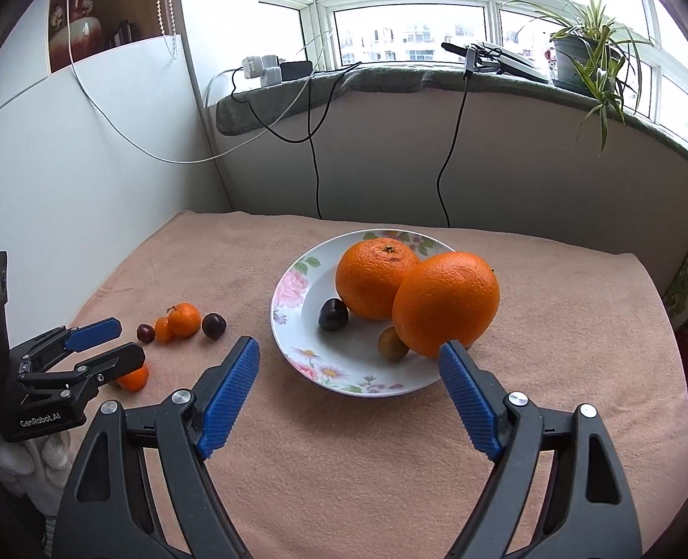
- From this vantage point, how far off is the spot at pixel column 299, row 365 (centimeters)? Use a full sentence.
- The z-distance from the camera to the spot at pixel column 299, row 365 is 18.7 cm.
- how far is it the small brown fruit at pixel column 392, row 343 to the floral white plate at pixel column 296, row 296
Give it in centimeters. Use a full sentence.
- The segment joining the small brown fruit at pixel column 392, row 343 and the floral white plate at pixel column 296, row 296 has a length of 10.0 cm.
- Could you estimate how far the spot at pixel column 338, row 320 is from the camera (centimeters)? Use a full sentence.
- The depth at the spot at pixel column 338, row 320 is 22.6 cm.
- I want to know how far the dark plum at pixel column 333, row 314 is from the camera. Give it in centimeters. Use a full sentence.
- From where the picture was taken, the dark plum at pixel column 333, row 314 is about 22.6 cm away.
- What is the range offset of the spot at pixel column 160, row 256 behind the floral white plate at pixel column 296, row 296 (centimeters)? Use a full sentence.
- Taking the floral white plate at pixel column 296, row 296 as the reference, the spot at pixel column 160, row 256 is farther away by 13.6 cm.
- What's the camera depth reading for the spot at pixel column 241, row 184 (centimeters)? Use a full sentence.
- The camera is separated from the spot at pixel column 241, row 184 by 57.6 cm.
